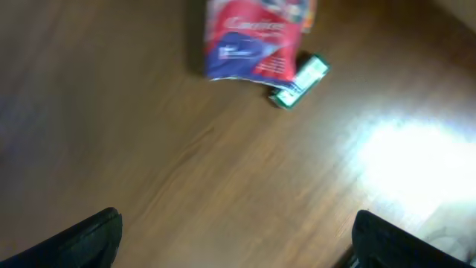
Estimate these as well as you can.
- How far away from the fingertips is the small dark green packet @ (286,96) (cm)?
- 30 centimetres.
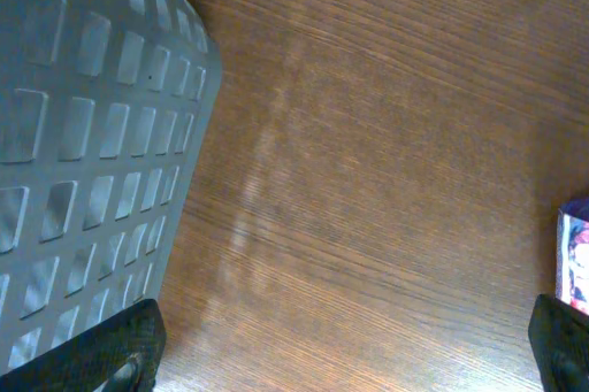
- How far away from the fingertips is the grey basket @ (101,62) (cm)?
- 15 centimetres.
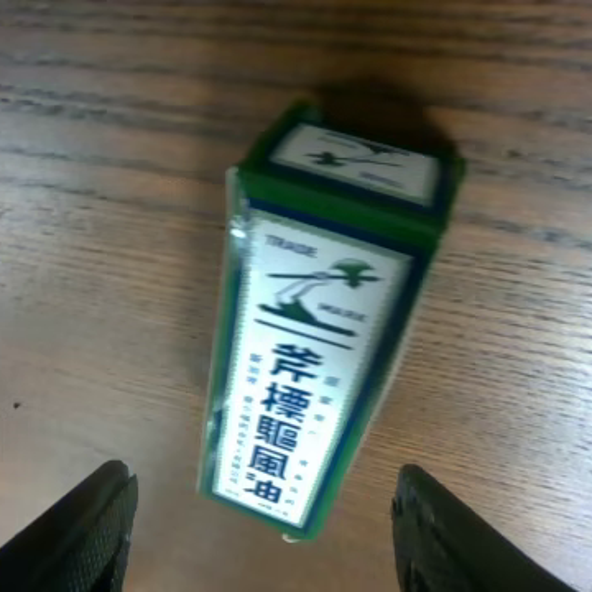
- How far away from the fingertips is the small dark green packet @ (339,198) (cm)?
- 5 centimetres.
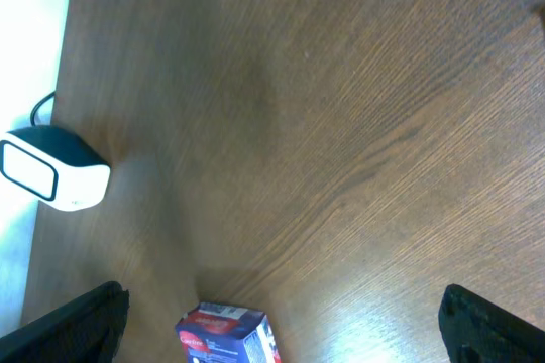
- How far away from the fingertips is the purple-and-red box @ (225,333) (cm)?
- 35 centimetres.
